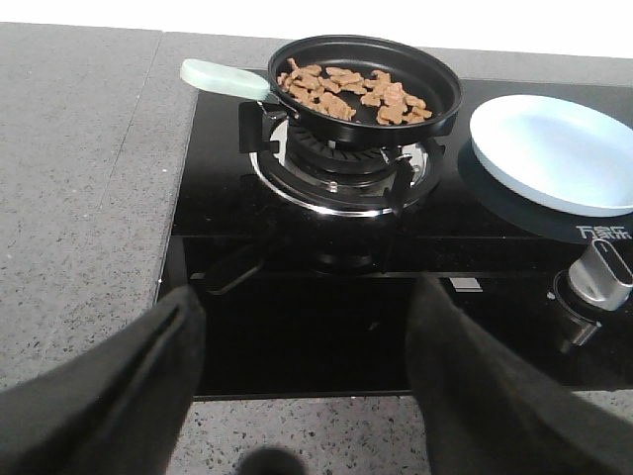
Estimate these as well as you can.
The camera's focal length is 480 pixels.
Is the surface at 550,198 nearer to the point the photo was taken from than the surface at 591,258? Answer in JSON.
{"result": false}
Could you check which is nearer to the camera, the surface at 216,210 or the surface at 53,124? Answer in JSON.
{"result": "surface at 216,210"}
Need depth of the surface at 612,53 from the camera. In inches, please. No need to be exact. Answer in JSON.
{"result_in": 29}
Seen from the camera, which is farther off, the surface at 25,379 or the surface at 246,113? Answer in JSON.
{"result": "surface at 246,113"}
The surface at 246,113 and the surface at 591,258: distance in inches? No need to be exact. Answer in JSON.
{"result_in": 11}
